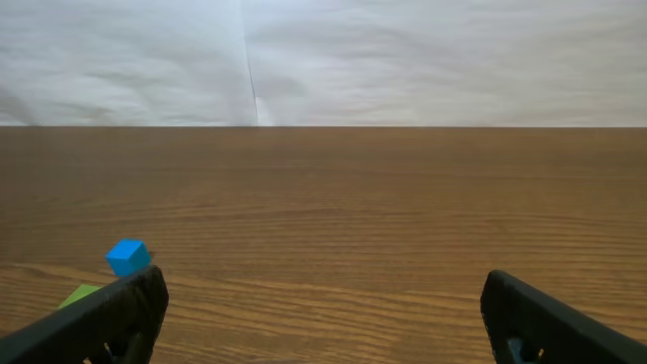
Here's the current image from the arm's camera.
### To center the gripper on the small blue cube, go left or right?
Left

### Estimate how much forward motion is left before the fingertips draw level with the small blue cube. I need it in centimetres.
Roughly 18.1 cm

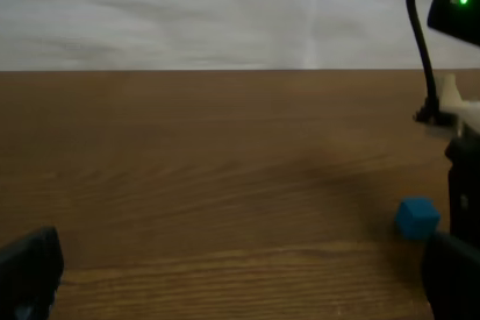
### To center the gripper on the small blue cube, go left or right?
Right

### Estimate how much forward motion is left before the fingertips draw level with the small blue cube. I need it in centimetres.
Roughly 19.4 cm

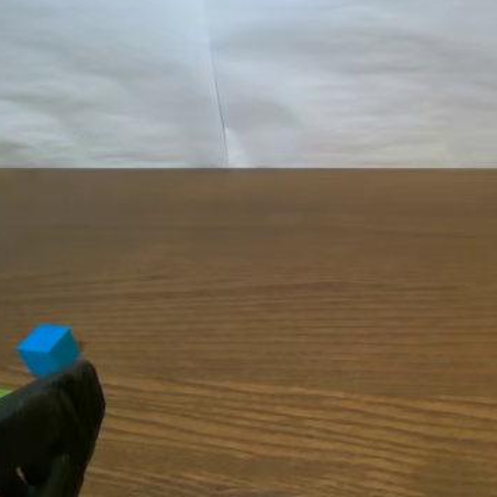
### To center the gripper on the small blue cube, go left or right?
Left

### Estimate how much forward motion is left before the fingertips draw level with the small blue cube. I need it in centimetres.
Roughly 18.0 cm

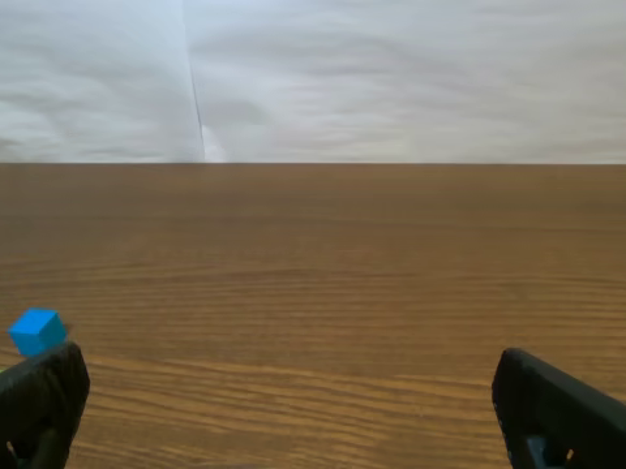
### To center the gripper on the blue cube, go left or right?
Left

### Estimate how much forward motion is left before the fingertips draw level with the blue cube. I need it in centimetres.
Roughly 18.0 cm

